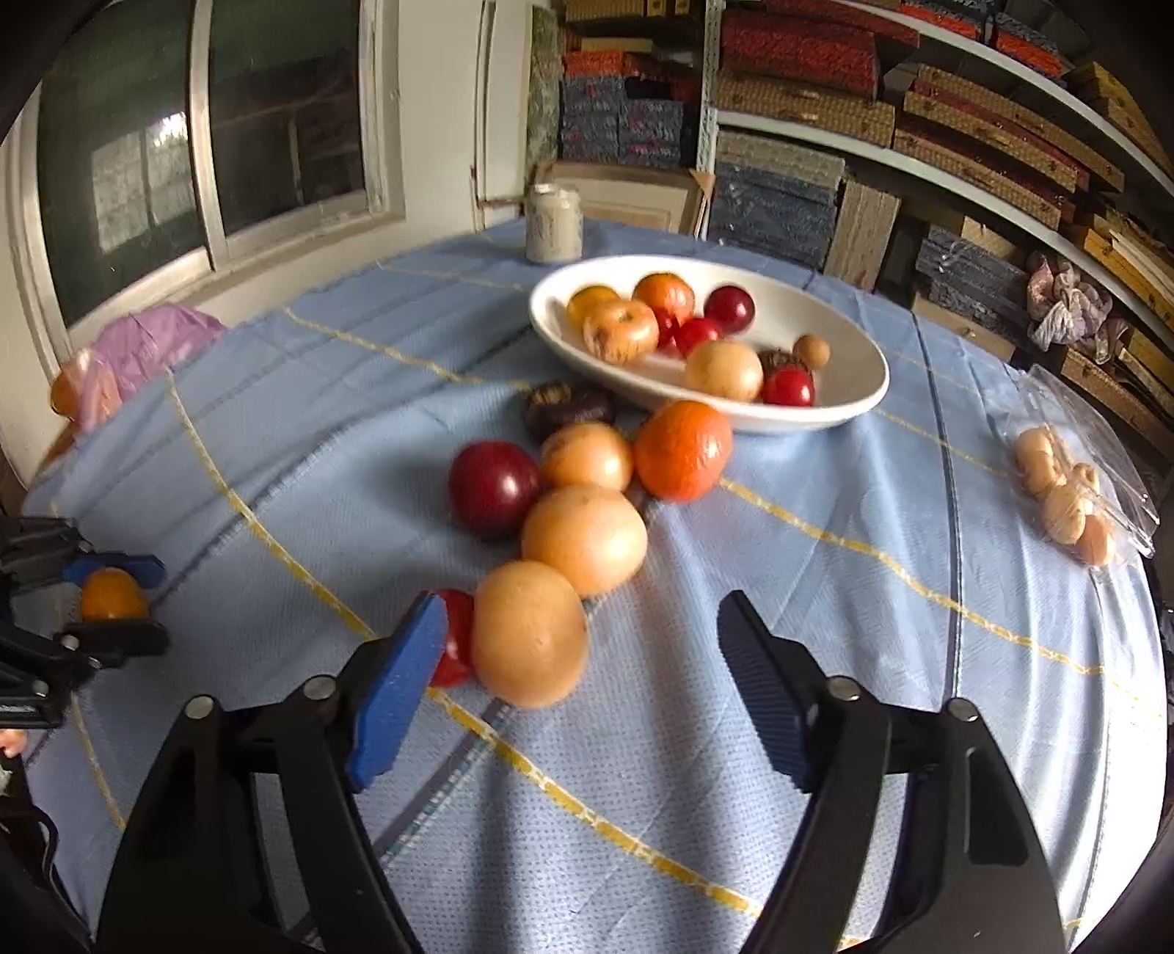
Which way, right or left in the camera view, would the small red fruit at (792, 385) need to slide to close the horizontal gap with the dark fruit at (495, 481)?
(A) left (B) right
(A)

If the arm slides the mandarin at (682, 445) to the right in the image, does that move it toward or away from the dark fruit at (495, 481)?
(A) toward (B) away from
(B)

